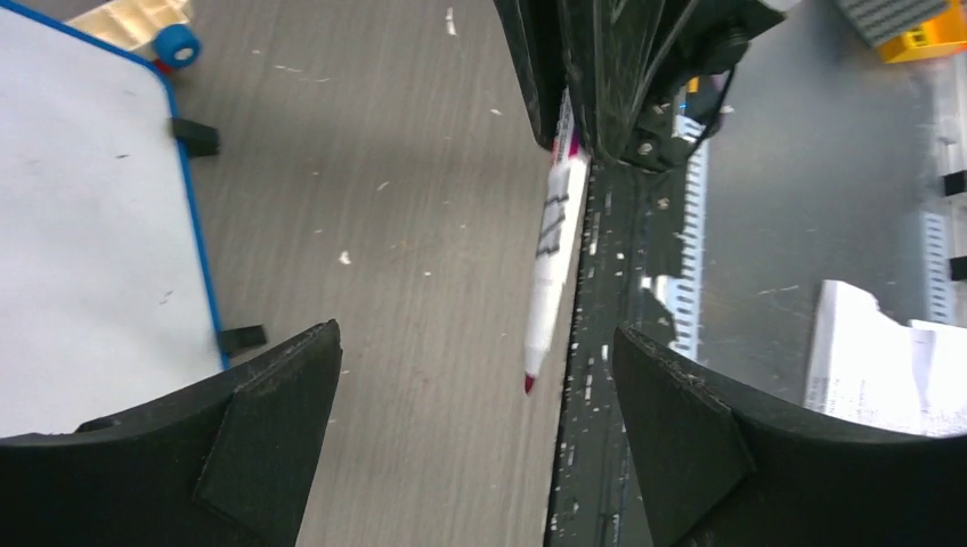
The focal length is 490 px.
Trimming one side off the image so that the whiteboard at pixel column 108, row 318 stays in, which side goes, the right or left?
Right.

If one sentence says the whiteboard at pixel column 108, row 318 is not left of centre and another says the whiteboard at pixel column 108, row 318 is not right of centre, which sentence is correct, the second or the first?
The second.

